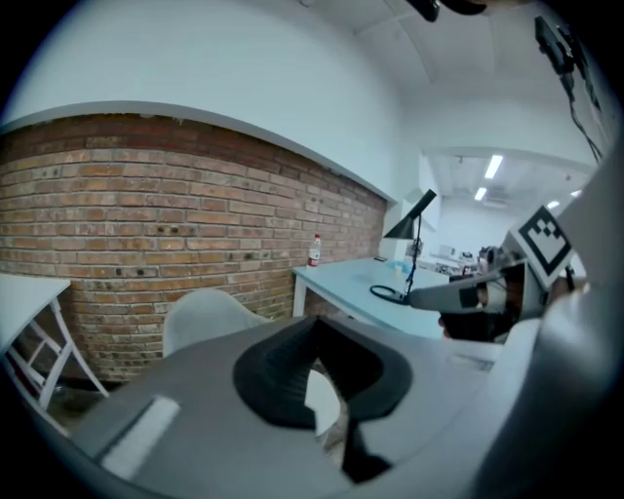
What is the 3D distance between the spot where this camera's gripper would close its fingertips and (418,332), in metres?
0.514

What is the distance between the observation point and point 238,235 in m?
0.660

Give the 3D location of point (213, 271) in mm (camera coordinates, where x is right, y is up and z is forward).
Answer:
(-472, -125, 605)

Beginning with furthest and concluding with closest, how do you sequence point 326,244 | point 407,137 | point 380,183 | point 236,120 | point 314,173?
point 407,137, point 380,183, point 326,244, point 314,173, point 236,120

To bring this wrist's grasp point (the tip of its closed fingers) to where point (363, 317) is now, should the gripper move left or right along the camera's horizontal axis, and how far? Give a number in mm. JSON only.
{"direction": "right", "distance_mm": 186}

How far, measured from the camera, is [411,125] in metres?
1.345

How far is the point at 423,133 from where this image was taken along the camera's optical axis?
1.261 meters

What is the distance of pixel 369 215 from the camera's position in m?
1.402

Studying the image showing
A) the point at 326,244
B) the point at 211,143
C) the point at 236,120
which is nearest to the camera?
the point at 236,120

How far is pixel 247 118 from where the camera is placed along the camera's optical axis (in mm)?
443

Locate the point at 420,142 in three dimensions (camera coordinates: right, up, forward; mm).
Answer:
(1260, 1208, 1297)

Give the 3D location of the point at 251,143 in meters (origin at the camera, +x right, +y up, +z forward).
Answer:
(-0.302, 0.489, 0.595)

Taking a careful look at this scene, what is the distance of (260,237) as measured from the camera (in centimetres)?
73.7

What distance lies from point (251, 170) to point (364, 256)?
1282 millimetres

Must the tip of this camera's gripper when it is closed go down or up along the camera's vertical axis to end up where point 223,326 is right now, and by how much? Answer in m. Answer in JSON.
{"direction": "down", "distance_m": 0.252}

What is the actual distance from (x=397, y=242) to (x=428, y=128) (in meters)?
1.481

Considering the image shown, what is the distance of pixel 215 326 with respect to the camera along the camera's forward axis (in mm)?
428

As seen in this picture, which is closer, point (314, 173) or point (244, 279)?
point (244, 279)

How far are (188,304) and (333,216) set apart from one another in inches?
38.28

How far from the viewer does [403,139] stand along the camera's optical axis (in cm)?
143.7

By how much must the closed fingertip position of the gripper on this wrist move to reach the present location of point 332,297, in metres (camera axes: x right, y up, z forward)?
(0.080, -0.192, 0.545)

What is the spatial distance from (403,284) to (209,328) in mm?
1024

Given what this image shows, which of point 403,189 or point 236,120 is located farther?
point 403,189

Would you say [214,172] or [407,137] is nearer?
[214,172]

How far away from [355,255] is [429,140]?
1.625 metres

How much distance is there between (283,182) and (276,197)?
9.2 cm

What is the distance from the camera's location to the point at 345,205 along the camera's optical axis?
3.708 feet
